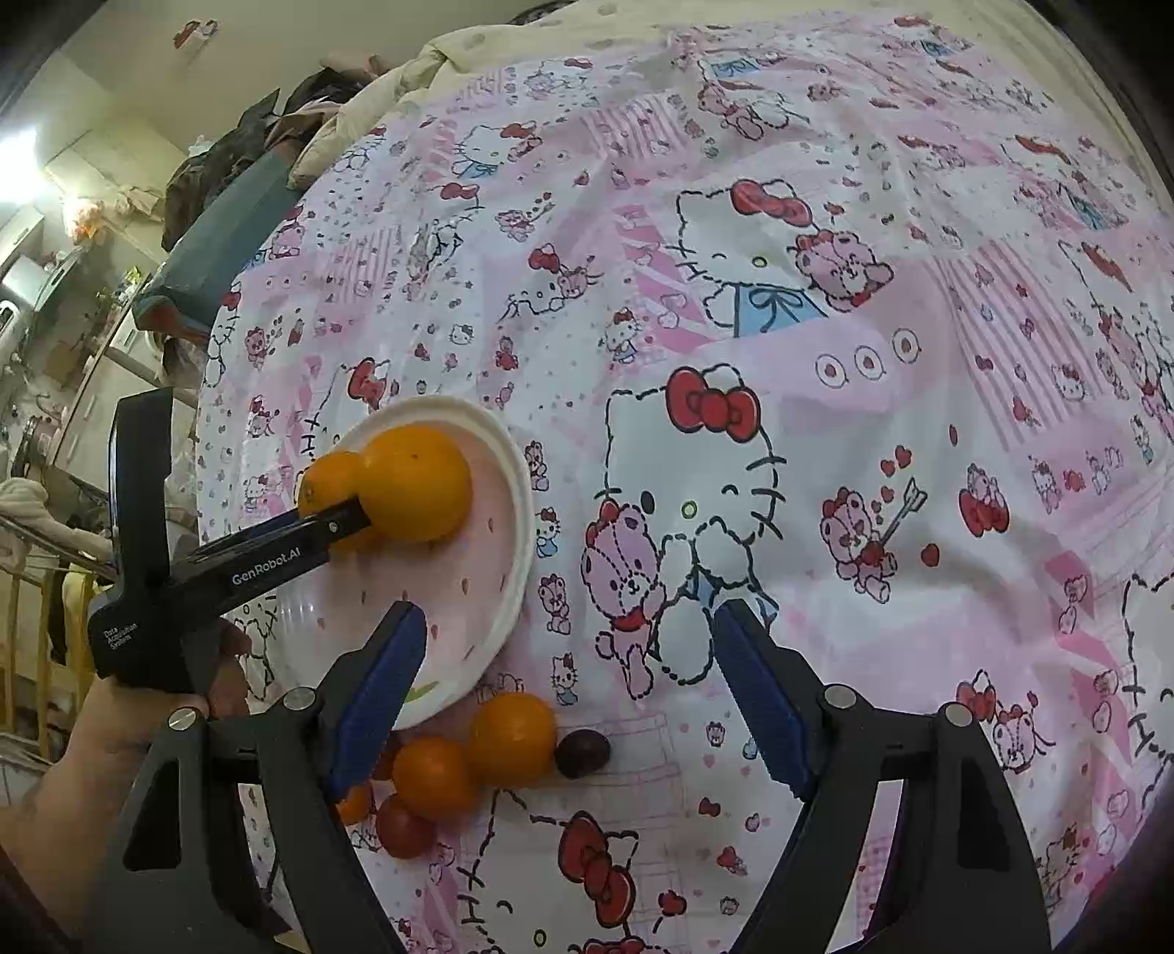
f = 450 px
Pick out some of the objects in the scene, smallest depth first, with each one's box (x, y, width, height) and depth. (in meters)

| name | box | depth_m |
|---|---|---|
| orange fruit | [467, 692, 89, 95] | 0.161 |
| dark purple grape | [554, 729, 57, 50] | 0.162 |
| orange fruit | [392, 737, 85, 84] | 0.167 |
| orange fruit | [335, 782, 38, 44] | 0.189 |
| orange fruit | [357, 424, 116, 119] | 0.218 |
| white plate | [269, 396, 266, 333] | 0.232 |

